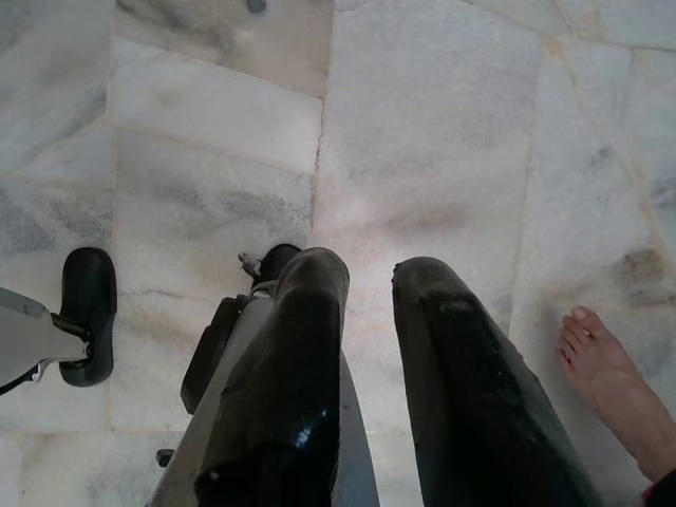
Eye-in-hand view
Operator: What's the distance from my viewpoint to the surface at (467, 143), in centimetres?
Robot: Close to 65.7 centimetres.
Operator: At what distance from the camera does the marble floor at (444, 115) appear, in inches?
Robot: Roughly 25.7 inches.
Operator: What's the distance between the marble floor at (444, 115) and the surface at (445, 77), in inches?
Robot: 2.3 inches
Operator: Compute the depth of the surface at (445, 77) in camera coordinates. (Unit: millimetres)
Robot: It's about 652 millimetres away.
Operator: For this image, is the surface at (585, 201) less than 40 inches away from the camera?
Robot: yes
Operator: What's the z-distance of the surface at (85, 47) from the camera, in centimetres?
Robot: Close to 61.9 centimetres.
